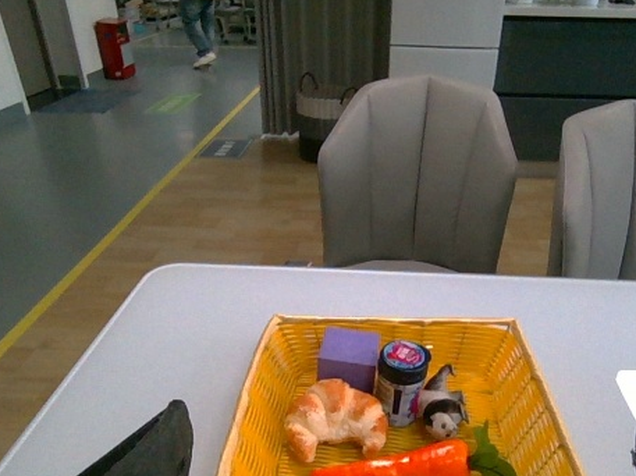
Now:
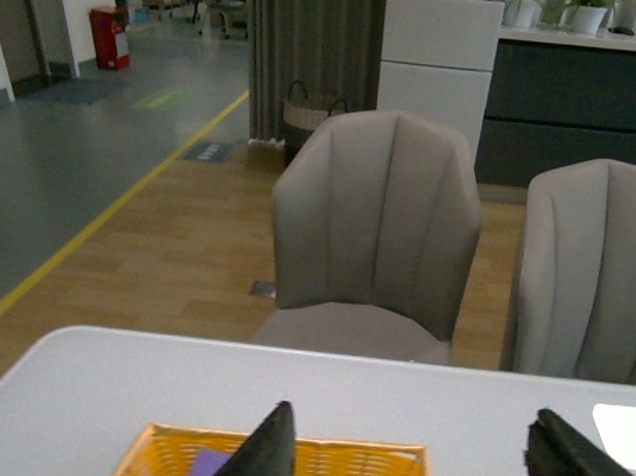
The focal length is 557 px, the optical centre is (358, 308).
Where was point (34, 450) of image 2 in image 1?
[165, 356]
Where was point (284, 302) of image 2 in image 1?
[333, 262]
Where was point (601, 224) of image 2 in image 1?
[631, 158]
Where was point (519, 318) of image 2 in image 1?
[562, 247]
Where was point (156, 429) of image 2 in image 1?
[281, 319]
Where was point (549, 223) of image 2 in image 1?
[583, 159]
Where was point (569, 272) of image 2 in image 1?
[605, 203]
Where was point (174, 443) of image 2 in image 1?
[297, 330]
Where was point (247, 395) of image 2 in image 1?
[337, 309]
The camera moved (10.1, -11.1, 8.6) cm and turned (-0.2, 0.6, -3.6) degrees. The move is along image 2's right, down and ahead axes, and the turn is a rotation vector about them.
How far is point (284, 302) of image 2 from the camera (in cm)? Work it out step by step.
Match in image 1: (333, 262)
Lens distortion: small
Corrected for the turn = (333, 262) rotated by (0.2, -0.6, 3.6) degrees = (330, 258)
Shift in x = 330 − 284 = 46 px
Pixels from centre = 330 − 358 = -28 px
Depth = (focal length × move right − pixels from centre × move ahead) ÷ shift = (557 × 10.1 − (-28) × 8.6) ÷ 46 = (5625.7 − (-240.8)) ÷ 46 = 5866.5 ÷ 46 = 127.5 cm
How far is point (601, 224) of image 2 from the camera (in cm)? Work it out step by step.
Match in image 1: (631, 158)
Lens distortion: small
Corrected for the turn = (631, 158) rotated by (0.2, -0.6, 3.6) degrees = (633, 174)
Shift in y = 174 − 224 = -50 px
Pixels from centre = 174 − 308 = -134 px
Depth = (focal length × move down − pixels from centre × move ahead) ÷ shift = (557 × (-11.1) − (-134) × 8.6) ÷ (-50) = (-6182.7 − (-1152.4)) ÷ (-50) = -5030.3 ÷ (-50) = 100.6 cm
